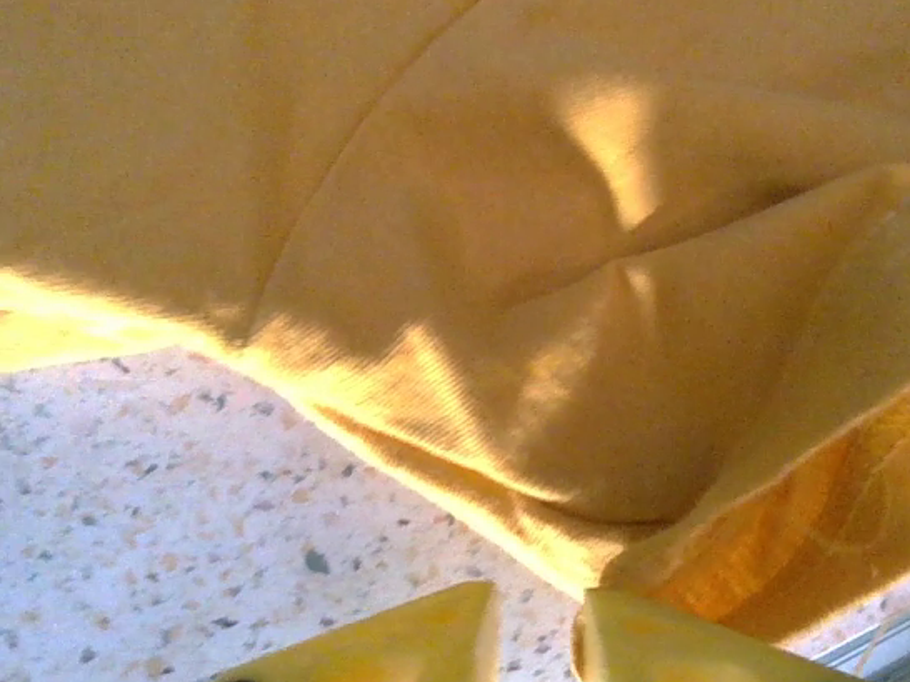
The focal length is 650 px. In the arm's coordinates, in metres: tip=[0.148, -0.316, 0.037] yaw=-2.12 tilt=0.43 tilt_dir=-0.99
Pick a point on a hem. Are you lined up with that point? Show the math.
Hem: pixel (572, 559)
Spot straight below the gripper: (518, 572)
Gap right in the picture ≈ 0.008 m
Gap up in the picture ≈ 0.004 m
Picture right, in the arm's axes = (cos(yaw), sin(yaw)) = (cos(-2.12), sin(-2.12)) = (-0.522, -0.853)
Picture up, in the arm's axes = (-sin(yaw), cos(yaw)) = (0.853, -0.522)
Move = gap right × picture right + gap up × picture up = 0.008 × (-0.522, -0.853) + 0.004 × (0.853, -0.522) = (-0.001, -0.009) m
Target = tip + move = (0.148, -0.316) + (-0.001, -0.009) = (0.147, -0.325) m
Distance to move = √((-0.001)² + (-0.009)²) = 0.009 m
Lined up (within 0.02 m)? 0.009 < 0.02, so yes
